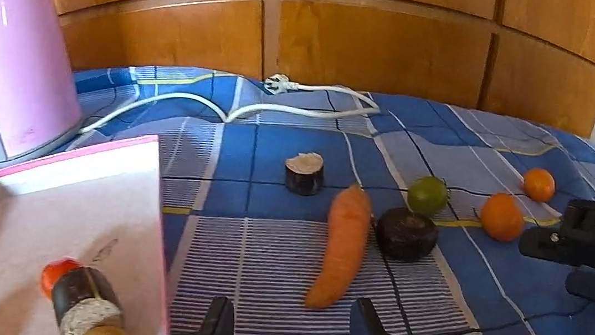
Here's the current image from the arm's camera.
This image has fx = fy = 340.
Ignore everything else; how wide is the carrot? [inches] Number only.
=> 0.9
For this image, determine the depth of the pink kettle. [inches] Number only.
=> 10.3
